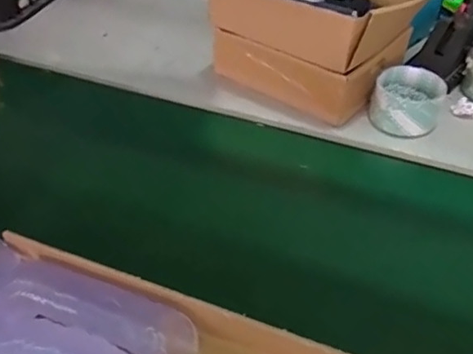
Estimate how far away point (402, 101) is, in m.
0.643
